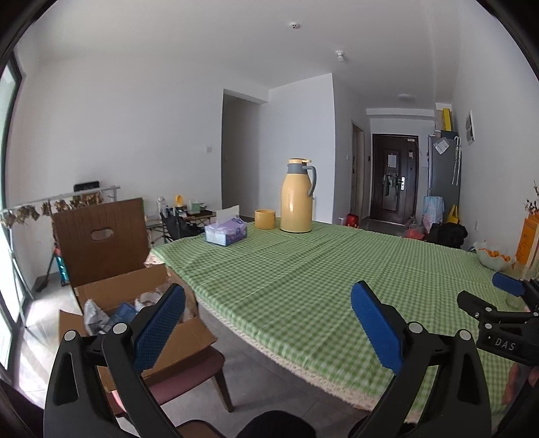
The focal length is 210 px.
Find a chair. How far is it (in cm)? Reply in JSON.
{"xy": [189, 374], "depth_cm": 43.5}
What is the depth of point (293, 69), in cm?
257.0
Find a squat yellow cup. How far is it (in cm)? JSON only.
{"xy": [264, 219], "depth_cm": 91.9}
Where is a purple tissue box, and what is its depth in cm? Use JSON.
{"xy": [226, 232], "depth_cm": 70.4}
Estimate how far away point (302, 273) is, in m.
0.51
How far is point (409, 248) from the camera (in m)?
0.66
